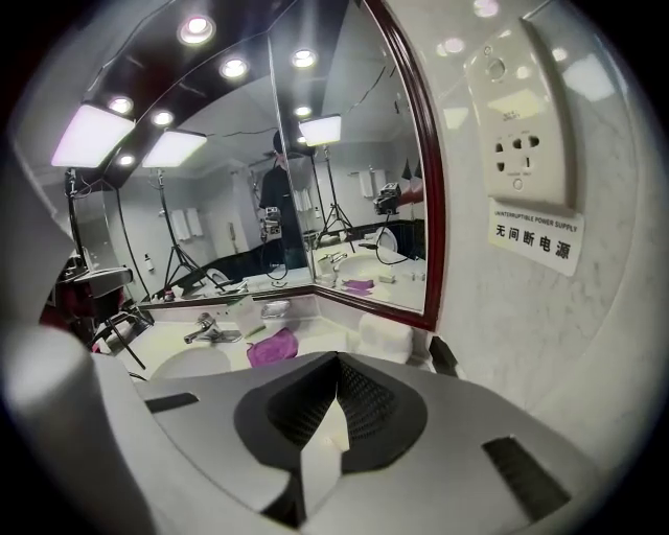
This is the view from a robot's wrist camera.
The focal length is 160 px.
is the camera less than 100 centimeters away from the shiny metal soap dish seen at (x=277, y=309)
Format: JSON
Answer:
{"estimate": true}
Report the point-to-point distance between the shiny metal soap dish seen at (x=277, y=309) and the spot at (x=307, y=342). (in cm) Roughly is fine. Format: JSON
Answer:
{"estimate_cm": 17}
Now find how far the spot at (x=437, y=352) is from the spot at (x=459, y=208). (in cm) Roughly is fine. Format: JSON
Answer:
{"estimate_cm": 27}
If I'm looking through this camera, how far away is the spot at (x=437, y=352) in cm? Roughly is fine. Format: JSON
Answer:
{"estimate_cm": 27}
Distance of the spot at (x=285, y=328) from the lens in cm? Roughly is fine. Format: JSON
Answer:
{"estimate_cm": 51}
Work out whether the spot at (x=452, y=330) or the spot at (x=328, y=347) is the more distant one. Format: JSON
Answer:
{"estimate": "spot at (x=328, y=347)"}
